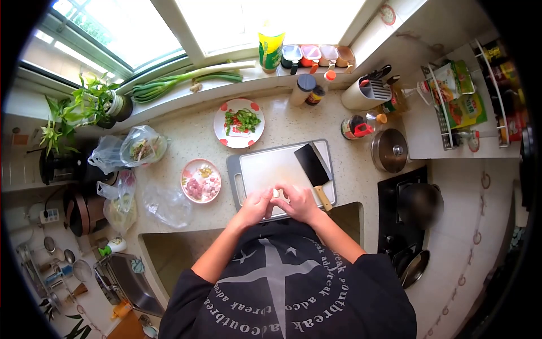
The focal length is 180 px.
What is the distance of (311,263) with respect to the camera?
0.31m

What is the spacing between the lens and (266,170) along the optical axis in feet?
2.30

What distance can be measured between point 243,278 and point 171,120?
0.69 metres

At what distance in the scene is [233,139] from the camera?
0.69 meters

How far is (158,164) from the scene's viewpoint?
702mm

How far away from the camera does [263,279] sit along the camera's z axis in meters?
0.28

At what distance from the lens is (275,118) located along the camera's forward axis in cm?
71.7

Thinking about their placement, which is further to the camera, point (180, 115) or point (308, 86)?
point (180, 115)

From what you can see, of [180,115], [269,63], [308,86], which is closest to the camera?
[269,63]

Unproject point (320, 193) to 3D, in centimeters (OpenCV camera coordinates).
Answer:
(22.3, 11.5, 68.3)

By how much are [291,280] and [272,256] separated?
10.2cm

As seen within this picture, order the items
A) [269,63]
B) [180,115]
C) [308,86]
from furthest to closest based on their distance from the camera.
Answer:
[180,115] → [308,86] → [269,63]

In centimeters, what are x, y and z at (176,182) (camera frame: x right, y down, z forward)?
(-40.7, 7.5, 71.3)

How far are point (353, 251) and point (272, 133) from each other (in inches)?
21.07

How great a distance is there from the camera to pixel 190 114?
68.7 centimetres

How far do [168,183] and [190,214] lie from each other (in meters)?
0.17

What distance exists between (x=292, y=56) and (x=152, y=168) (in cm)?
76.9

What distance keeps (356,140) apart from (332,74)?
375mm

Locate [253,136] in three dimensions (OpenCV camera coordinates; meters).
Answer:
(-0.052, -0.117, 0.694)

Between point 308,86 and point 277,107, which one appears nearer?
point 308,86

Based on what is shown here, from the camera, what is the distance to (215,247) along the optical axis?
1.271 ft

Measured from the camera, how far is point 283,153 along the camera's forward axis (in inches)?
27.67

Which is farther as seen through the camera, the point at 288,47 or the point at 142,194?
the point at 142,194
